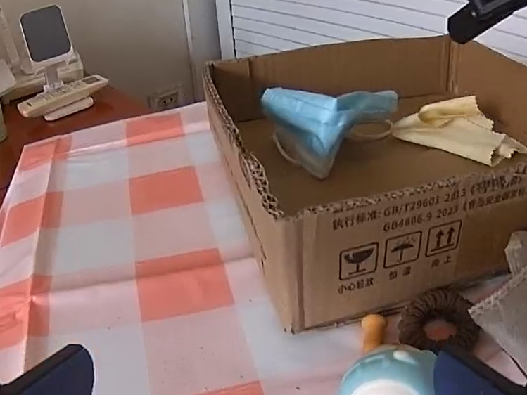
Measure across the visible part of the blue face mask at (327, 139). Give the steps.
Real span: about 5.3 cm
Opposite edges: (327, 175), (329, 96)
Span in the image = sqrt((329 - 327)^2 + (175 - 96)^2) = 79 px
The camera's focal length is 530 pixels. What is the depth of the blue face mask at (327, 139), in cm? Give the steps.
Distance from the camera = focal length * real span / span in the image = 530 * 5.3 / 79 = 35.6 cm
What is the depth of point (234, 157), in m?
0.315
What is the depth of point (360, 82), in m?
0.462
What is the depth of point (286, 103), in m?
0.362
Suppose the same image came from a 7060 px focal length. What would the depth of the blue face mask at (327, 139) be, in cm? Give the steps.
Distance from the camera = focal length * real span / span in the image = 7060 * 5.3 / 79 = 473.6 cm
